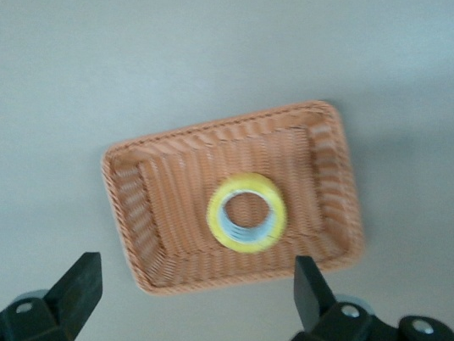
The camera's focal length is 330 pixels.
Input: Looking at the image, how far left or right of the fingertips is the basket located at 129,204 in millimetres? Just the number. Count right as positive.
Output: -130
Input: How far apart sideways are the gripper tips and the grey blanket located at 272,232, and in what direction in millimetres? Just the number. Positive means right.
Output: Not in this picture.
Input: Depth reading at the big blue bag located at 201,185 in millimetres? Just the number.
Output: Not in frame.
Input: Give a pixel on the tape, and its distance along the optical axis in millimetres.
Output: 218,226, 490mm
